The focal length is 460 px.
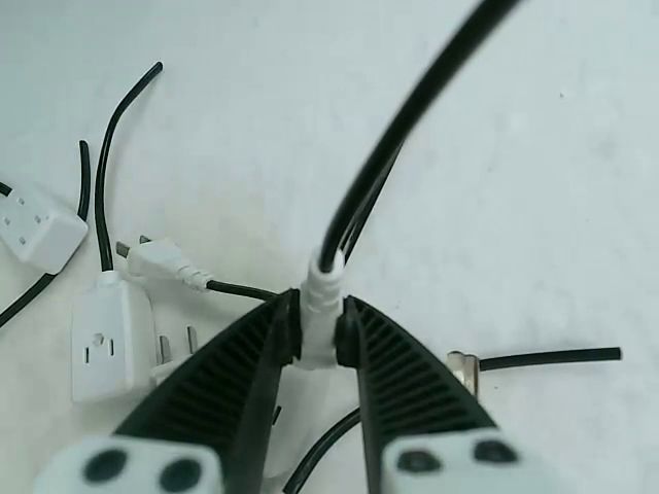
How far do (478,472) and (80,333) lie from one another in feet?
0.584

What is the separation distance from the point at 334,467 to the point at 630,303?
0.402 feet

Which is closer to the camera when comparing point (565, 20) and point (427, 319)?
point (427, 319)

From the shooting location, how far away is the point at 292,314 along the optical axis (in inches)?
5.20

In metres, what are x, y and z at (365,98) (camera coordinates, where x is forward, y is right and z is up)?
(0.223, 0.012, 0.072)

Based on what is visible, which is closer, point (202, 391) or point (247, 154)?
point (202, 391)

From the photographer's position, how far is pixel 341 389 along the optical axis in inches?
7.08

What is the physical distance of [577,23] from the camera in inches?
8.23

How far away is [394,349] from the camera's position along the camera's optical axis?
0.109 meters

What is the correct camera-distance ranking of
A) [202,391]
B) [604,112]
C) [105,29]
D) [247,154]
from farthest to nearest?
[105,29], [247,154], [604,112], [202,391]

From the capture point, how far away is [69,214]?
0.221m

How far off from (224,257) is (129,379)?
0.207 feet

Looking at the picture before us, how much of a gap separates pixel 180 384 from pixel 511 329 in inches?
4.89

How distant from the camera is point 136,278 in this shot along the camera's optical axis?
8.61 inches

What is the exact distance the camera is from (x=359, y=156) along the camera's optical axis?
0.213m

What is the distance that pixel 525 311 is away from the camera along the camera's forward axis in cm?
17.4

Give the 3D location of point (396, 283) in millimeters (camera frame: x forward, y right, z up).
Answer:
(189, 23, -15)

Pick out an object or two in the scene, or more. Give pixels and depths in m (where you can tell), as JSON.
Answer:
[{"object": "white moulded plug", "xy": [320, 290], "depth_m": 0.122}, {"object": "black cable", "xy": [413, 112]}, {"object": "loose white two-prong plug", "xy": [164, 258], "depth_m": 0.209}]
